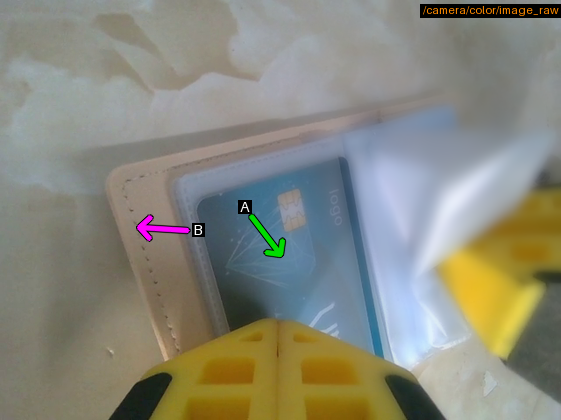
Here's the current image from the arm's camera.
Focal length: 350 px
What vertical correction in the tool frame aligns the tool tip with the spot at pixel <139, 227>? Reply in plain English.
Relative to where the jaws point in the wrist view, the spot at pixel <139, 227> is 3 cm up.
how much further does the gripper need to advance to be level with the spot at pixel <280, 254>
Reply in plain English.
Along where the gripper points, the separation between its tips and the spot at pixel <280, 254> is 2 cm.
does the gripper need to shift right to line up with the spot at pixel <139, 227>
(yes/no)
No
